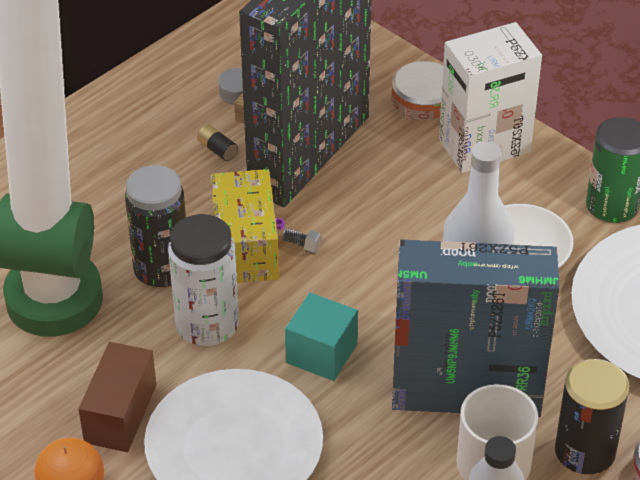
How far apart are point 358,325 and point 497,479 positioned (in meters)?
0.375

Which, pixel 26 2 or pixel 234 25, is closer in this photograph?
pixel 26 2

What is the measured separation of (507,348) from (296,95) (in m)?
0.419

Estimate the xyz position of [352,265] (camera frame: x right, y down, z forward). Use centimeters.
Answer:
(3.9, 3.0, 206.4)

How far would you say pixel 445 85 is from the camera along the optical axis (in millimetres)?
2139

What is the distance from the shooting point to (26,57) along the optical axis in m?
1.773

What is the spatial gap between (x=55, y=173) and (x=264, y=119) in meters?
0.291

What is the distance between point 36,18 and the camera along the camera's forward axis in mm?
1751

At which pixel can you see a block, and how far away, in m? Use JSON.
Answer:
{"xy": [117, 396], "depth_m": 1.850}

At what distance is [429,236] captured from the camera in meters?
2.097

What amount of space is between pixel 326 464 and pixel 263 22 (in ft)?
1.628

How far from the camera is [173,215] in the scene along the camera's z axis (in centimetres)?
195.9

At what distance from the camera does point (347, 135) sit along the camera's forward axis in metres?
2.209

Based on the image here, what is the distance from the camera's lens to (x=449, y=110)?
7.055 feet

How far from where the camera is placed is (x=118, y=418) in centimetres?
183.2

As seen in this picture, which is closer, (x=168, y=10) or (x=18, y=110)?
(x=18, y=110)

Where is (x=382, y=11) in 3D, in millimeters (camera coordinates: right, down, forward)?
(129, -470, 3554)

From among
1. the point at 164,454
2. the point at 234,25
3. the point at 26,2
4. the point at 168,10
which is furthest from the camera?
the point at 168,10

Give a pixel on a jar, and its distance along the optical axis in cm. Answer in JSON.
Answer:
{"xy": [153, 221], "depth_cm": 195.3}
